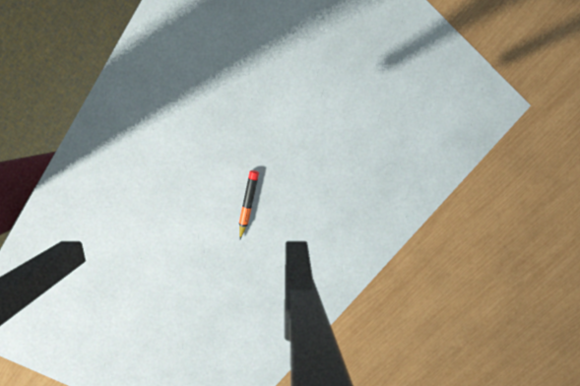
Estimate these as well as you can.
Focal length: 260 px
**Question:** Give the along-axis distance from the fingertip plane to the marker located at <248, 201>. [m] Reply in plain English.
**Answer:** The marker located at <248, 201> lies ahead of the gripper tips, along the gripper axis, by 0.179 meters.

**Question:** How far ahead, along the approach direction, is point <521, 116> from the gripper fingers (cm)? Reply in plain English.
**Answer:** Ignoring sideways offset, point <521, 116> is ahead of the fingertips along the tool axis by 21.0 centimeters.

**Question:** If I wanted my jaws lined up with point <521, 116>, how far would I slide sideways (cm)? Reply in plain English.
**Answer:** Lining my fingers up with point <521, 116> takes a sideways move of 32.0 centimeters right.

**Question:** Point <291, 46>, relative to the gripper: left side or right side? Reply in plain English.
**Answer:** With the gripper as reference, point <291, 46> sits to the right.

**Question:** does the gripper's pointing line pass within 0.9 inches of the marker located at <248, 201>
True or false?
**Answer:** false

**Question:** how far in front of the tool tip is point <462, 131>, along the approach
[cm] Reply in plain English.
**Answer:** The along-axis distance from the fingertips to point <462, 131> works out to 20.6 centimeters.

